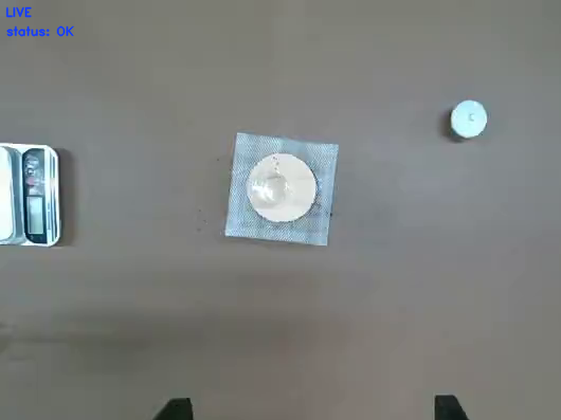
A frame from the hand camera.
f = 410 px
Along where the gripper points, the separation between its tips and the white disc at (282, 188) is 35.5cm.
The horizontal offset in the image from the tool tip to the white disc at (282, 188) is 6.3cm to the left.
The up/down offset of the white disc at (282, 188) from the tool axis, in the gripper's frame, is 9.5cm up.
